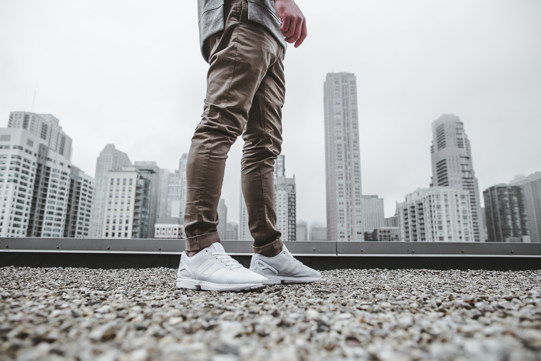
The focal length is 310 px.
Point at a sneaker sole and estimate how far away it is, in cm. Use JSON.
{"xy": [217, 286], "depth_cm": 91.0}
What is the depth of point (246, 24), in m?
1.045
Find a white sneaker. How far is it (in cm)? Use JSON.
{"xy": [216, 272], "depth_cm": 93.4}
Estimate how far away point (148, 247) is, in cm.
170.6
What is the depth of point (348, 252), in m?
1.684
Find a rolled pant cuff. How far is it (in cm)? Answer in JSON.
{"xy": [269, 247], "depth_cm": 114.4}
